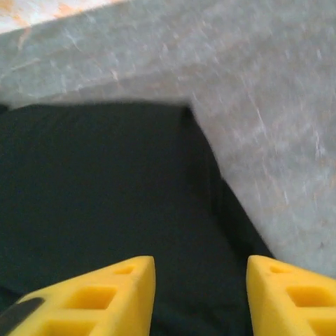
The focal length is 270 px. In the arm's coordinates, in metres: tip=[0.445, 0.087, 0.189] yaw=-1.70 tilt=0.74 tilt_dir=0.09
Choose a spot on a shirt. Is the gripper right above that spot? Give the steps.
Shirt: at (92, 182)
Where the gripper would land: (233, 253)
Error right in the picture ≈ -0.128 m
Error up in the picture ≈ 0.061 m
Picture right, in the arm's axes = (cos(yaw), sin(yaw)) = (cos(-1.70), sin(-1.70)) = (-0.129, -0.992)
Picture up, in the arm's axes = (-sin(yaw), cos(yaw)) = (0.992, -0.129)
Move = error right · picture right + error up · picture up = -0.128 · (-0.129, -0.992) + 0.061 · (0.992, -0.129) = (0.077, 0.119) m
Goal = tip + move = (0.445, 0.087) + (0.077, 0.119) = (0.522, 0.206) m
Length of the move = √(0.077² + 0.119²) = 0.142 m
Lined up (within 0.02 m)? 0.142 ≥ 0.02, so no
